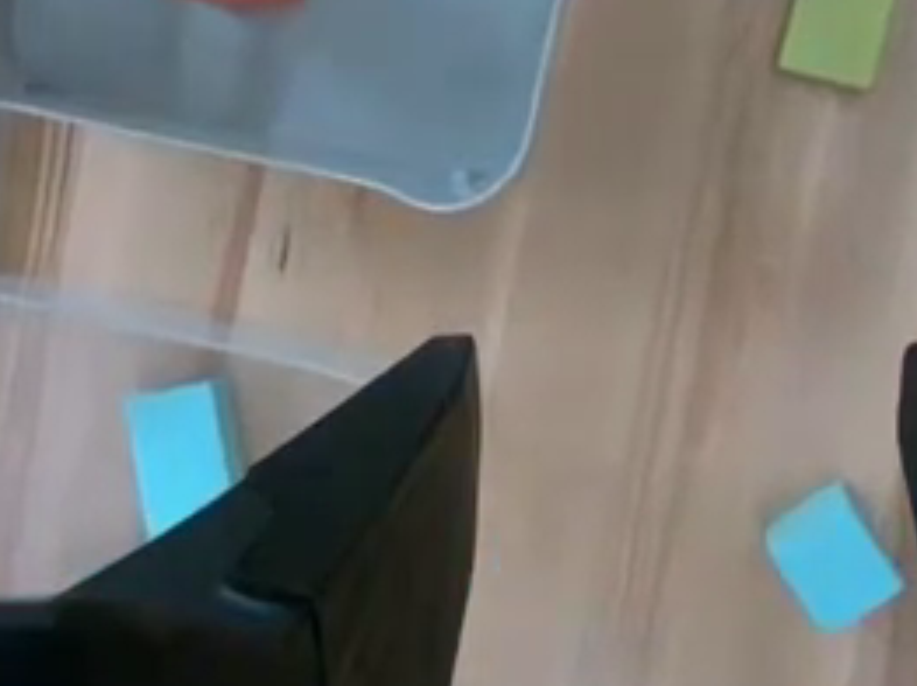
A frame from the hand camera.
Prompt: Would it be a mistake to describe the small light blue cube seen at (x=827, y=554) as being to the right of the light blue block seen at (x=180, y=453) in this photo?
Options: yes | no
Response: no

Prompt: From the camera's angle, does the small light blue cube seen at (x=827, y=554) head right if it's pushed away from the light blue block seen at (x=180, y=453)?
Options: no | yes
Response: yes

